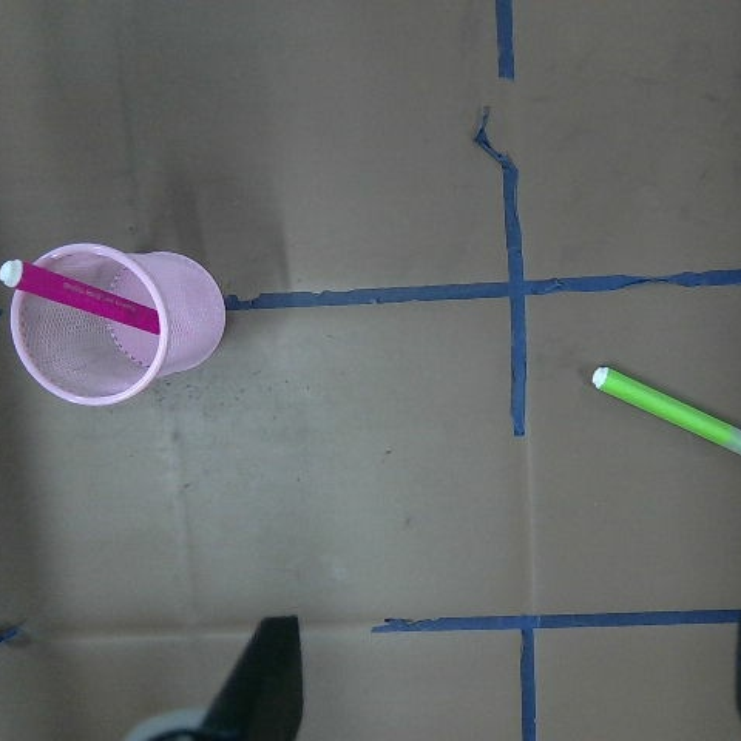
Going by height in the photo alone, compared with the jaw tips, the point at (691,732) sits lower.
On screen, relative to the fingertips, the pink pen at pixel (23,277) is higher.
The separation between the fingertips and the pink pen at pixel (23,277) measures 34.3 cm.
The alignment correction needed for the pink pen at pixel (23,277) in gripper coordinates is 24.4 cm to the left and 8.7 cm up.
